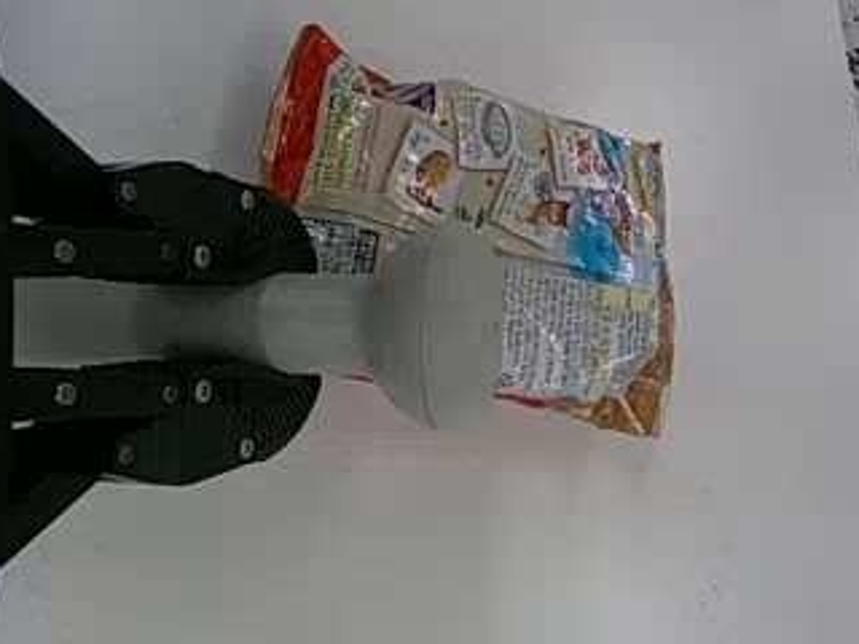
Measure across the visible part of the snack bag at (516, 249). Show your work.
Real span: about 20.2 cm
Edge pixels: (264, 162), (672, 303)
Apparent span = sqrt((672 - 264)^2 + (303 - 162)^2) = 432 px
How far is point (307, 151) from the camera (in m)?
0.240
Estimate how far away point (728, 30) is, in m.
0.455
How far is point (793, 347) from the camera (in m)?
0.406
